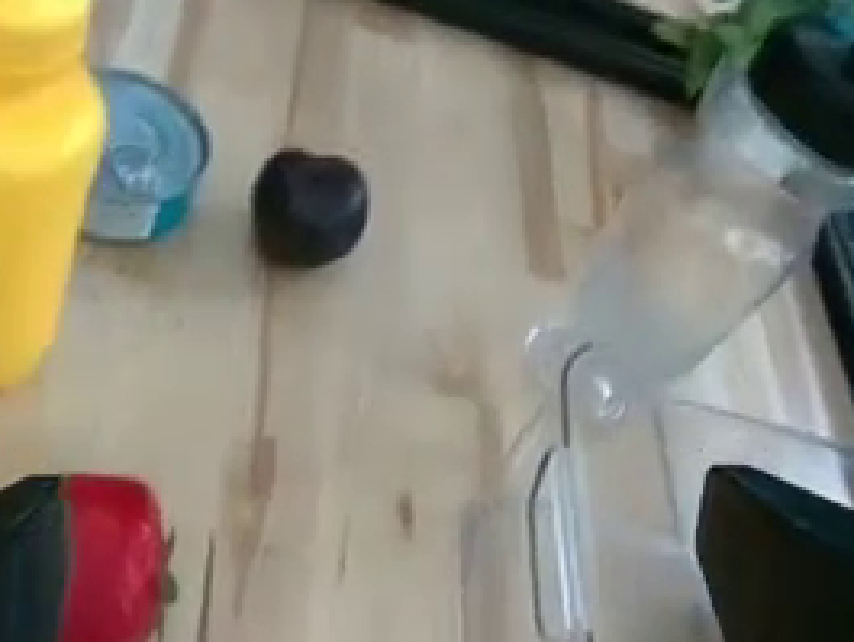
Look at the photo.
### If the photo were rotated 90 degrees clockwise, which would be further right: the dark round fruit seen at [310, 201] or the red fruit seen at [117, 595]?
The dark round fruit.

### Suppose the red fruit seen at [117, 595] gets carried past the dark round fruit seen at [310, 201] to its far side. Would it go left or right across the image?
Right.

### Plotting raw top-origin pixel (x, y) centers on a standard y-up chart, which point sits nearer the chart's top, the dark round fruit seen at [310, 201] or the red fruit seen at [117, 595]?
The red fruit.

### In the horizontal range covered by the red fruit seen at [117, 595] and the dark round fruit seen at [310, 201], is the red fruit seen at [117, 595] at the right or left end?
Left.

